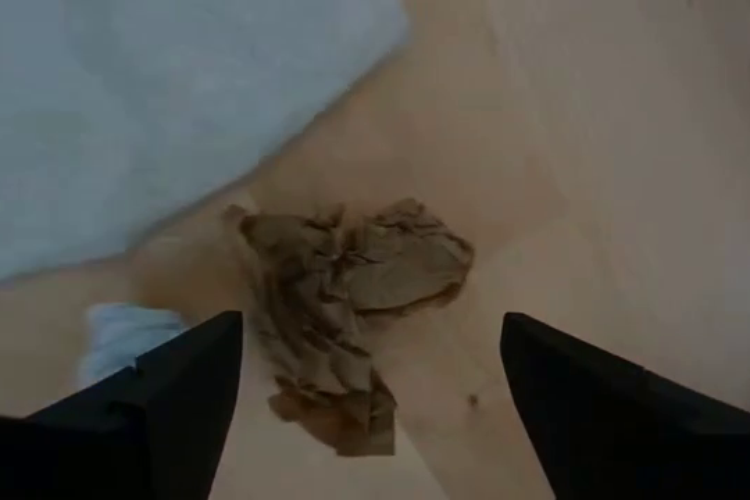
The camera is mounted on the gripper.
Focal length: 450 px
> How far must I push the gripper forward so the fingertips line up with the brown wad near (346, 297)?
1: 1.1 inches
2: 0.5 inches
2
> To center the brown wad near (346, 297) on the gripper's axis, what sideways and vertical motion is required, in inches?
Left by 0.2 inches; up by 0.1 inches
